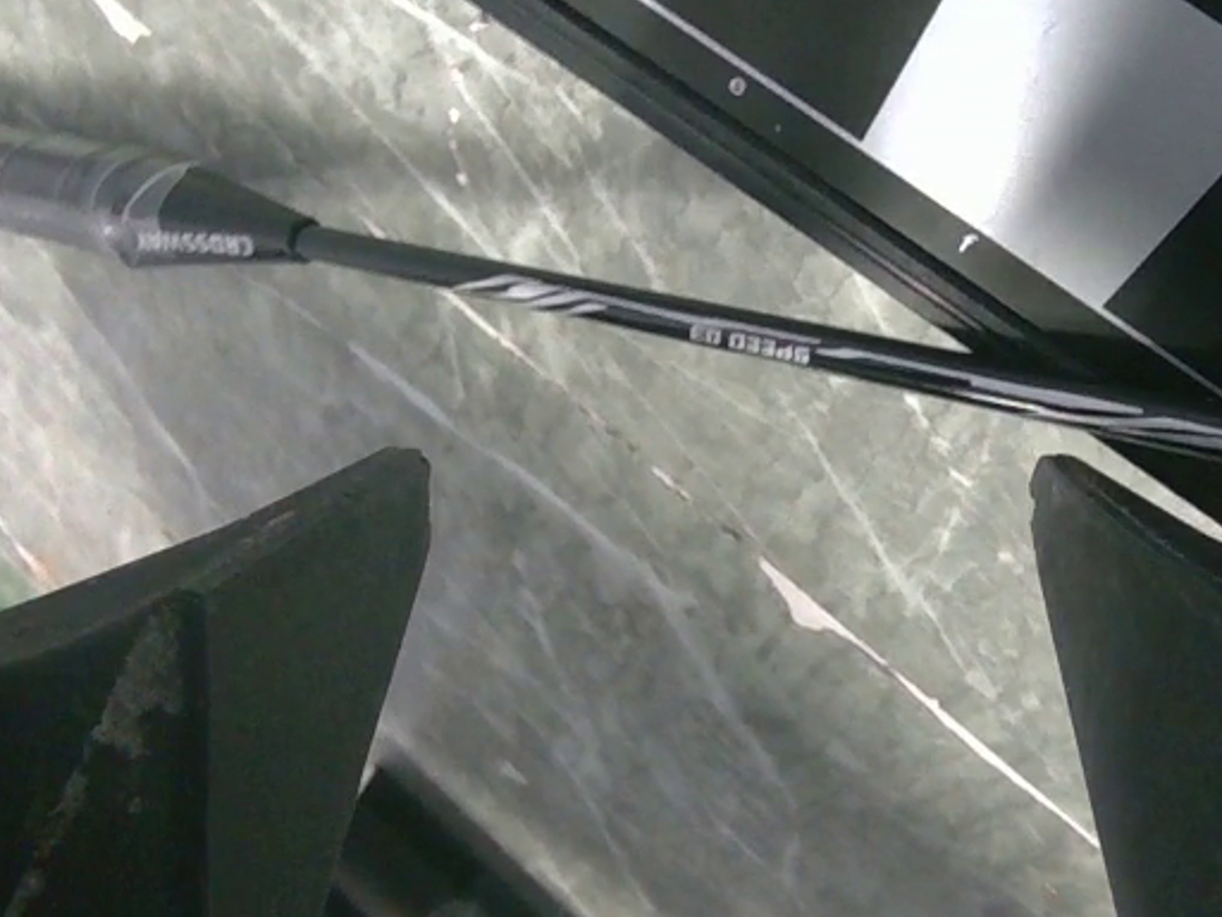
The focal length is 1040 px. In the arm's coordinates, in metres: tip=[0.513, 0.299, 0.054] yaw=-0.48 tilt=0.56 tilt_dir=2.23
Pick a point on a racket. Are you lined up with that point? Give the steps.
Racket: pixel (812, 349)
Spot straight below the gripper: (843, 334)
Gap right in the image ≈ 0.006 m (measured in the arm's xy plane; from this camera angle, the point appears left of the landing spot)
Gap up in the image ≈ 0.014 m
Image right, in the arm's axes = (cos(yaw), sin(yaw)) = (cos(-0.48), sin(-0.48)) = (0.887, -0.462)
Image up, in the arm's axes = (-sin(yaw), cos(yaw)) = (0.462, 0.887)
Move = gap right · image right + gap up · image up = 0.006 · (0.887, -0.462) + 0.014 · (0.462, 0.887) = (0.012, 0.010) m
New position = tip + move = (0.513, 0.299) + (0.012, 0.010) = (0.525, 0.309) m
Length of the move = √(0.012² + 0.010²) = 0.016 m
Lined up (within 0.02 m)? 0.016 < 0.02, so yes
